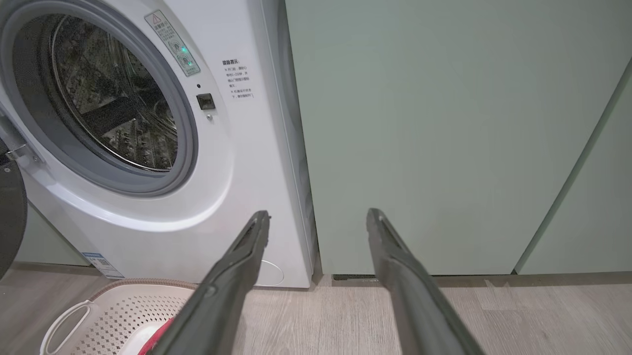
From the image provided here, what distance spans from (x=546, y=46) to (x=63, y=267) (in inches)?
52.75

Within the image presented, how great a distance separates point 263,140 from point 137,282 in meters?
0.449

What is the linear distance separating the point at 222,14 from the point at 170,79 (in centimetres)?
13.0

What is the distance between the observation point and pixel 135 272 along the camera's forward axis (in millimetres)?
638

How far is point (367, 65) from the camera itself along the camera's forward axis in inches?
11.58

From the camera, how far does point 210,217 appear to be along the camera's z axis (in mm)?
472

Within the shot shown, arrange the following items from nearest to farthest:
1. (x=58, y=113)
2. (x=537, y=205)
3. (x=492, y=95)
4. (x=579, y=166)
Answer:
(x=492, y=95)
(x=579, y=166)
(x=537, y=205)
(x=58, y=113)

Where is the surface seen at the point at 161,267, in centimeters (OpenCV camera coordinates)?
(-39.5, 22.4, 60.8)

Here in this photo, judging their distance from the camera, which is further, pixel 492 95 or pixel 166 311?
pixel 166 311

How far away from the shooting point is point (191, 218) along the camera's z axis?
50.0 centimetres

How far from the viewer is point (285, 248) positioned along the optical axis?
1.669ft

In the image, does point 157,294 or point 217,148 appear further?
point 157,294

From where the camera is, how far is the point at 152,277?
64.1cm

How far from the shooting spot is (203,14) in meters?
0.268

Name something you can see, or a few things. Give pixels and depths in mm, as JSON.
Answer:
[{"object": "cabinets", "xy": [419, 123], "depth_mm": 332}, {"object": "basket", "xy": [113, 311], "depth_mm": 522}]

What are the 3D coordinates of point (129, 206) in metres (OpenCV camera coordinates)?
(-0.400, 0.056, 0.507)

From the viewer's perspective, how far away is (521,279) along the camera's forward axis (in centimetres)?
58.9

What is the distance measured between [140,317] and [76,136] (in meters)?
0.435
